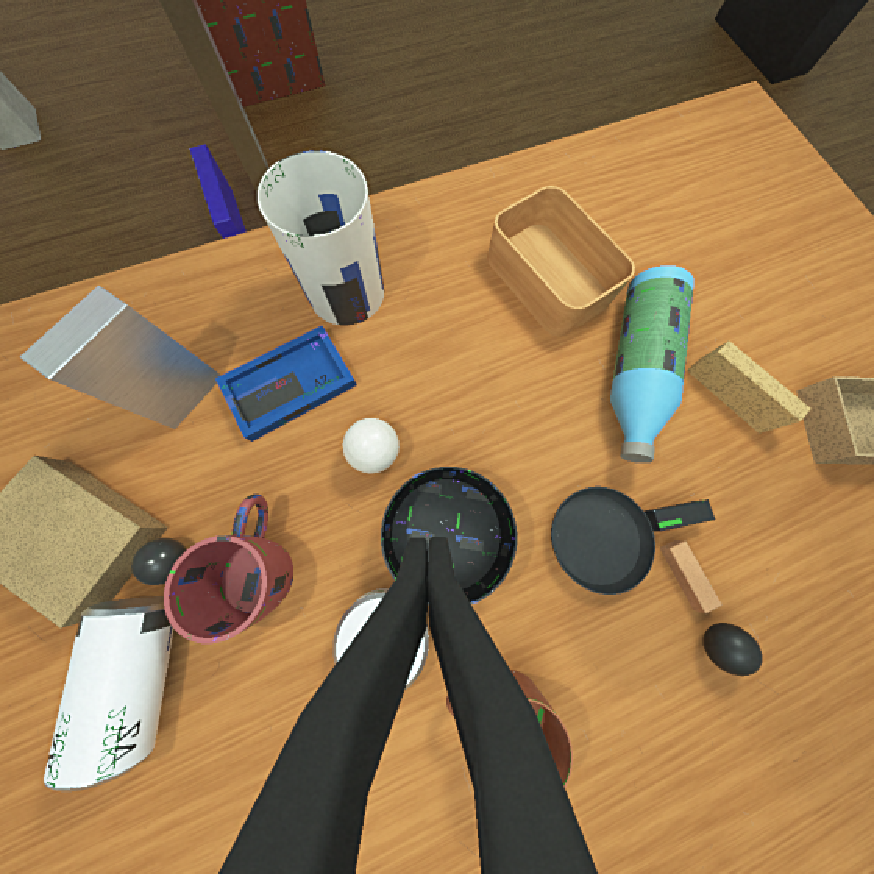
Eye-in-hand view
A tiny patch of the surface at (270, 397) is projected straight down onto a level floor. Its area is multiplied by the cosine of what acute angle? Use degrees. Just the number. 0
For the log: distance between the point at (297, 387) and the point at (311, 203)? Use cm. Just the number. 19.2
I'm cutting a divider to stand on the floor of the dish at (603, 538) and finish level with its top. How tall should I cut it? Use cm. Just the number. 1.5
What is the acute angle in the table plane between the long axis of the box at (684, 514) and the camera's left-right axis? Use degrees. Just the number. 11
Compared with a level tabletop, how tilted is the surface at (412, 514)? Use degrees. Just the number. 0
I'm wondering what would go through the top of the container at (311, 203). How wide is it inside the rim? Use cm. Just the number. 9.3
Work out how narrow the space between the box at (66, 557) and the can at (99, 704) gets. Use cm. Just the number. 1.1
